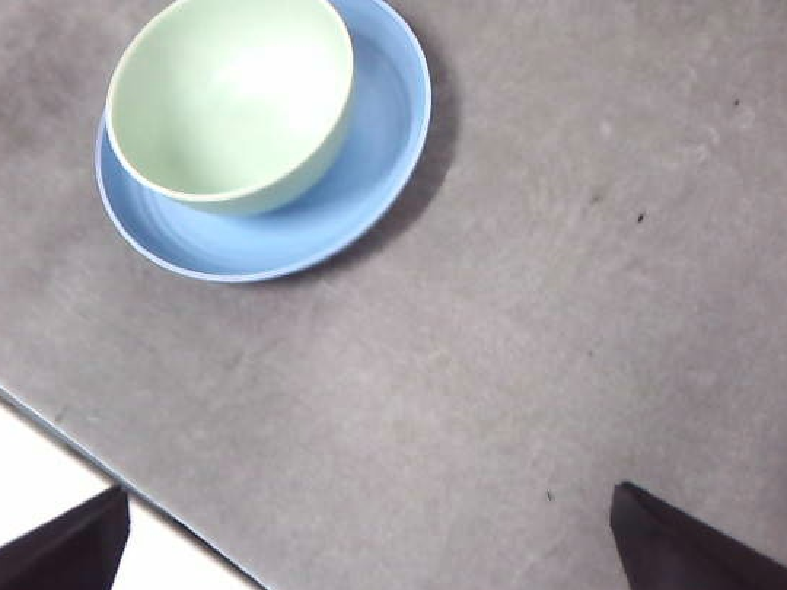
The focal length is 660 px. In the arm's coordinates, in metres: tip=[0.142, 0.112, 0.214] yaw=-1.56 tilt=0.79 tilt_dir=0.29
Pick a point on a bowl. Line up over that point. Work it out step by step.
Bowl: pixel (229, 101)
Where the gripper would land: (480, 568)
Gap right in the picture ≈ -0.134 m
Gap up in the picture ≈ 0.268 m
Picture right, in the arm's axes = (cos(yaw), sin(yaw)) = (cos(-1.56), sin(-1.56)) = (0.011, -1.000)
Picture up, in the arm's axes = (-sin(yaw), cos(yaw)) = (1.000, 0.011)
Move = gap right × picture right + gap up × picture up = -0.134 × (0.011, -1.000) + 0.268 × (1.000, 0.011) = (0.267, 0.137) m
Goal = tip + move = (0.142, 0.112) + (0.267, 0.137) = (0.409, 0.249) m
Distance to move = √(0.267² + 0.137²) = 0.300 m
Lined up already (within 0.02 m)? 0.300 ≥ 0.02, so no
